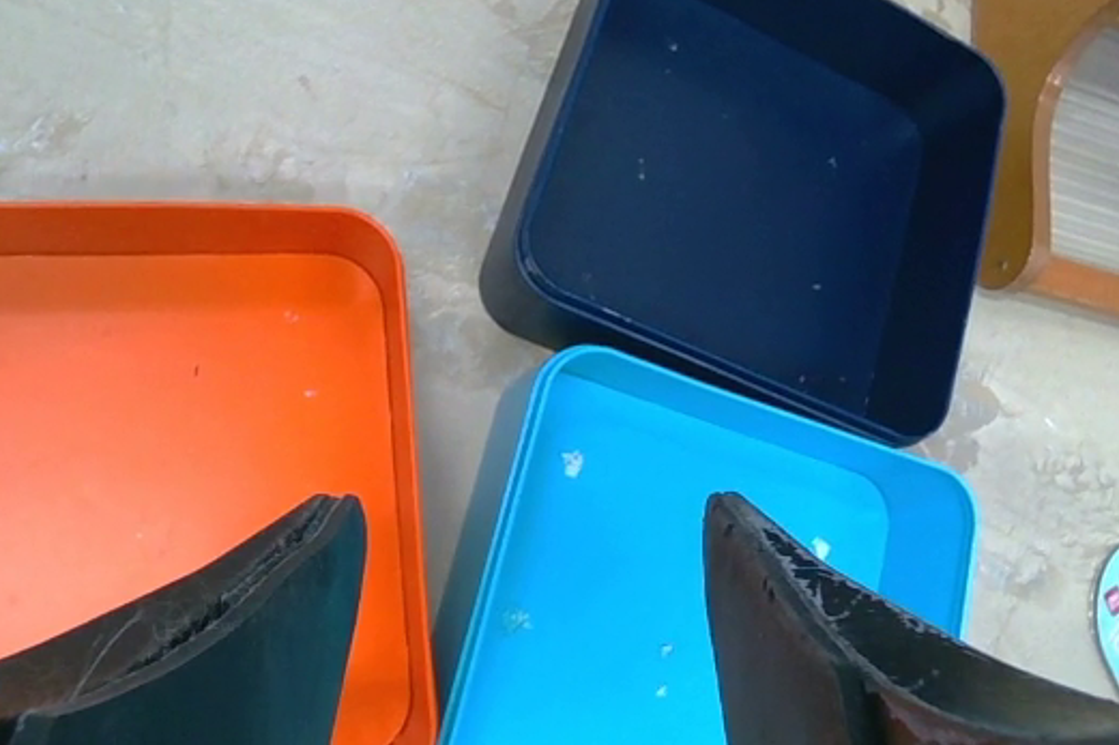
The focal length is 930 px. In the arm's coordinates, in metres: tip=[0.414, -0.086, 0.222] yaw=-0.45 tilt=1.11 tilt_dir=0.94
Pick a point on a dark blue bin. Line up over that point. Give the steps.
Dark blue bin: at (737, 230)
Where the gripper would land: (368, 557)
Offset right in the image: about 0.152 m
Offset up in the image: about 0.145 m
Image right, in the arm's axes = (cos(yaw), sin(yaw)) = (cos(-0.45), sin(-0.45)) = (0.900, -0.435)
Image up, in the arm's axes = (-sin(yaw), cos(yaw)) = (0.435, 0.900)
Move = offset right * image right + offset up * image up = 0.152 * (0.900, -0.435) + 0.145 * (0.435, 0.900) = (0.200, 0.064) m
Goal = tip + move = (0.414, -0.086) + (0.200, 0.064) = (0.614, -0.022) m
Length of the move = sqrt(0.200^2 + 0.064^2) = 0.210 m
Already lined up (within 0.02 m)? 0.210 >= 0.02, so no
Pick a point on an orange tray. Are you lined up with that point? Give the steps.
Orange tray: at (37, 391)
Where the gripper would land: (368, 557)
Offset right in the image: about -0.113 m
Offset up in the image: about 0.053 m
Image right, in the arm's axes = (cos(yaw), sin(yaw)) = (cos(-0.45), sin(-0.45)) = (0.900, -0.435)
Image up, in the arm's axes = (-sin(yaw), cos(yaw)) = (0.435, 0.900)
Move = offset right * image right + offset up * image up = -0.113 * (0.900, -0.435) + 0.053 * (0.435, 0.900) = (-0.079, 0.097) m
Goal = tip + move = (0.414, -0.086) + (-0.079, 0.097) = (0.335, 0.011) m
Length of the move = sqrt((-0.079)^2 + 0.097^2) = 0.125 m
Lined up (within 0.02 m)? 0.125 >= 0.02, so no
